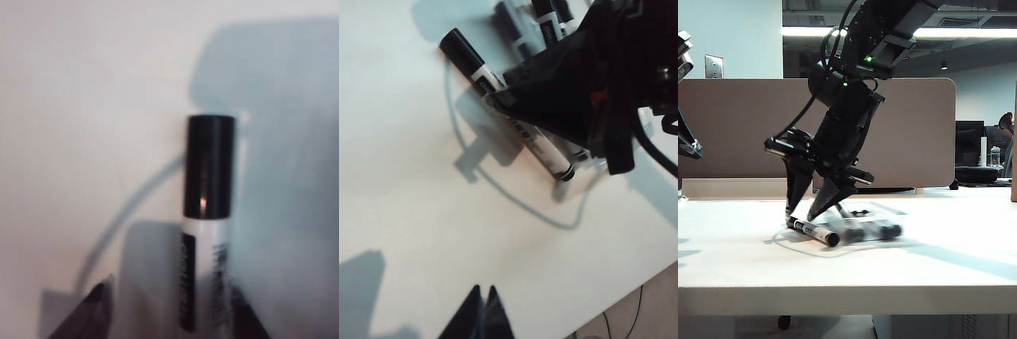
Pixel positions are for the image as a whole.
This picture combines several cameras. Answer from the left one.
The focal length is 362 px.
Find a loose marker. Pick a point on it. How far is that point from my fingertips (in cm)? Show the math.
Where the fingertips would meet: pixel (167, 287), depth ~ 9.6 cm
Loose marker: pixel (207, 195), depth ~ 10.9 cm
Ahead = object depth - fingertip depth = 10.9 - 9.6 = 1.3 cm
Right of the fingertips ~ 1.1 cm
Down from the fingertips ~ -2.2 cm
Straight-line distance = sqrt(ahead**2 + right**2 + down**2) = sqrt(1.3**2 + 1.1**2 + (-2.2)**2) = 2.8 cm
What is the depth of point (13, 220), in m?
0.146
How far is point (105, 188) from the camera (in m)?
0.135
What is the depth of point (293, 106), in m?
0.116
